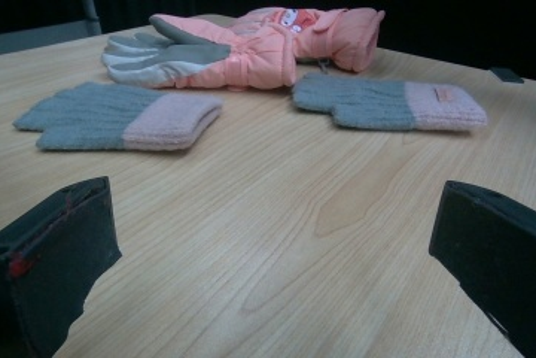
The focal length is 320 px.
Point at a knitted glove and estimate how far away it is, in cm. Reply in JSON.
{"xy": [368, 103], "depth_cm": 28.3}
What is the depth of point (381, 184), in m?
0.209
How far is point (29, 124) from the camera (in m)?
0.259
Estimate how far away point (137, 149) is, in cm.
23.9
